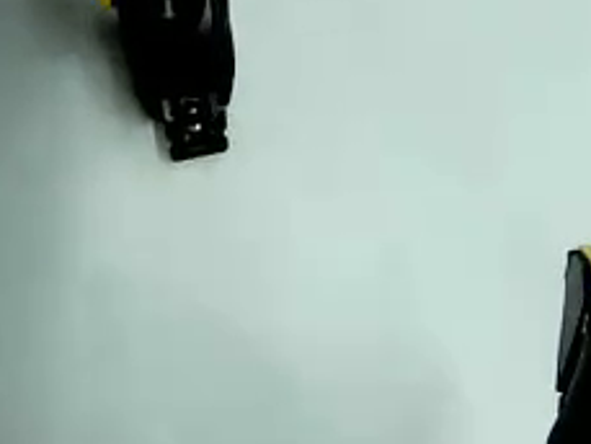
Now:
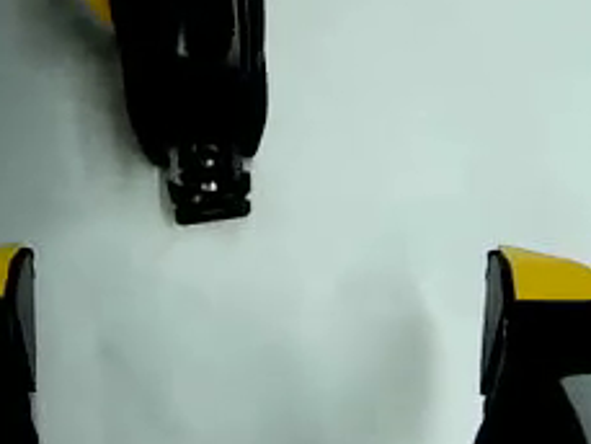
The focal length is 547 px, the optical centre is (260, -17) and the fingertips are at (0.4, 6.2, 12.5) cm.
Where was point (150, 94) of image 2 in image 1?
[144, 54]
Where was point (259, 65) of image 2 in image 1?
[226, 28]
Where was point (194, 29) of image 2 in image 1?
out of view
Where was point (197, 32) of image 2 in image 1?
out of view
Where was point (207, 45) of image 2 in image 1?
[190, 12]
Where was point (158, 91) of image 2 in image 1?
[150, 51]
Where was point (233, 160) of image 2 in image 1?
[211, 104]
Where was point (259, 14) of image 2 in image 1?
out of view
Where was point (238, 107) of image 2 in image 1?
[215, 62]
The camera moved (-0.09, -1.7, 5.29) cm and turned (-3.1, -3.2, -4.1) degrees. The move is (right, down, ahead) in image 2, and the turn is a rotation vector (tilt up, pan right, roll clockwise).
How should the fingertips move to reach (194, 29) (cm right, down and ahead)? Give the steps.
In image 1: out of view, so can't triangulate
Depth ≈ 15.0 cm
Right of the camera = (x − centre x) × depth / focal length = (194 − 260) × 15.0 / 547 = -1.8 cm
Down from the camera = (y − centre y) × depth / focal length = (29 − (-17)) × 15.0 / 547 = 1.3 cm
From the fingertips = (right, down, depth) − fingertips = (-1.8, 1.3, 15.0) − (0.4, 6.2, 12.5) = (-2.2, -4.9, 2.5) cm
If I closed now, would that point be between the fingertips? no
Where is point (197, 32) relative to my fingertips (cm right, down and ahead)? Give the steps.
In image 1: out of view, so can't triangulate
Depth ≈ 15.0 cm
Right of the camera = (x − centre x) × depth / focal length = (197 − 260) × 15.0 / 547 = -1.7 cm
Down from the camera = (y − centre y) × depth / focal length = (32 − (-17)) × 15.0 / 547 = 1.3 cm
From the fingertips = (right, down, depth) − fingertips = (-1.7, 1.3, 15.0) − (0.4, 6.2, 12.5) = (-2.1, -4.9, 2.5) cm
If I closed now, would that point be between the fingertips? no
